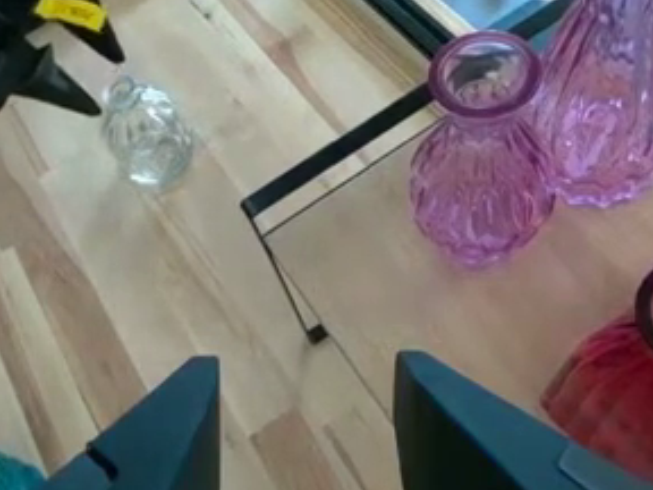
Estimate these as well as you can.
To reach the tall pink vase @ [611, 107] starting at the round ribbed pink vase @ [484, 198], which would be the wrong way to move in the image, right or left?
Left

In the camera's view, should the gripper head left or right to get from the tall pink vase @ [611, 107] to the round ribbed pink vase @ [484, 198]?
Left

